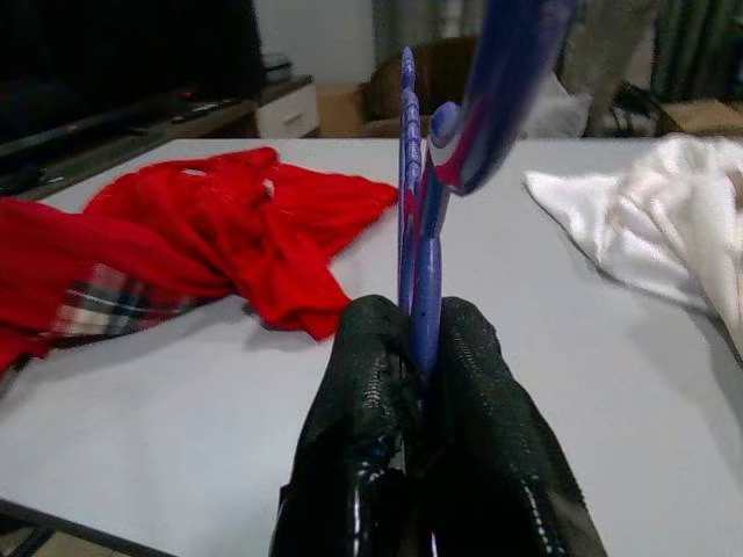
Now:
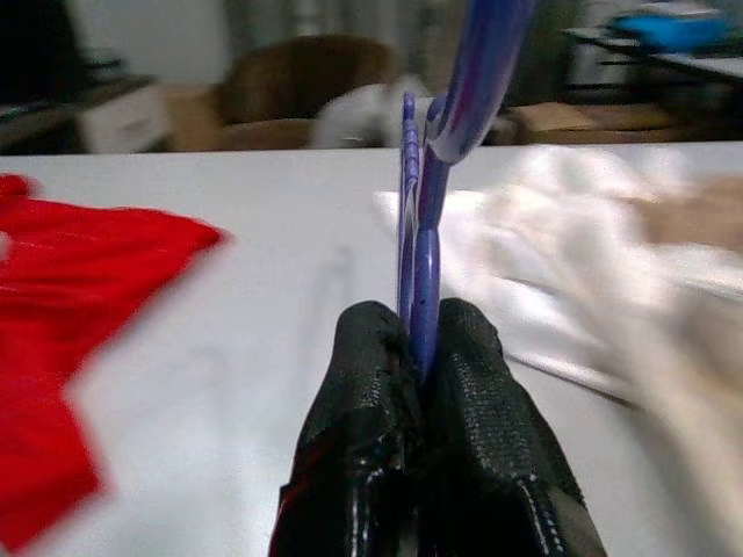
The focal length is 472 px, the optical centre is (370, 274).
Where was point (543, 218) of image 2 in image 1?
[658, 190]
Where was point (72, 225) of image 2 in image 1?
[307, 182]
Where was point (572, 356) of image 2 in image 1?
[670, 283]
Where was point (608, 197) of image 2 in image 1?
[717, 175]
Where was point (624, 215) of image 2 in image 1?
[727, 188]
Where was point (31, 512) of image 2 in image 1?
[328, 320]
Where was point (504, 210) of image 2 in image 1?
[625, 185]
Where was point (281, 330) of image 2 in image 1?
[452, 255]
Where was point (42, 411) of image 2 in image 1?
[323, 276]
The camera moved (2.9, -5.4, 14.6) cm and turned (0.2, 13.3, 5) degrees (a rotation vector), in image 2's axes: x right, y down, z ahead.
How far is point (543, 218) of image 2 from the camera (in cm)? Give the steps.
Same point in image 1: (658, 190)
Lens distortion: small
Without the rotation = (658, 190) rotated by (-0.2, -13.3, -5) degrees = (517, 182)
Shift in y = 182 - 218 = -36 px
Pixels from centre = 182 - 274 = -92 px
Depth = (focal length · move down - pixels from centre · move ahead) / shift = (472 · (-5.4) - (-92) · 14.6) / (-36) = (-2548.8 - (-1343.2)) / (-36) = -1205.6 / (-36) = 33.5 cm
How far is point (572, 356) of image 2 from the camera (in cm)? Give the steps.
Same point in image 1: (670, 283)
Lens distortion: small
Without the rotation = (670, 283) rotated by (-0.2, -13.3, -5) degrees = (534, 265)
Shift in y = 265 - 356 = -91 px
Pixels from centre = 265 - 274 = -9 px
Depth = (focal length · move down - pixels from centre · move ahead) / shift = (472 · (-5.4) - (-9) · 14.6) / (-91) = (-2548.8 - (-131.4)) / (-91) = -2417.4 / (-91) = 26.6 cm
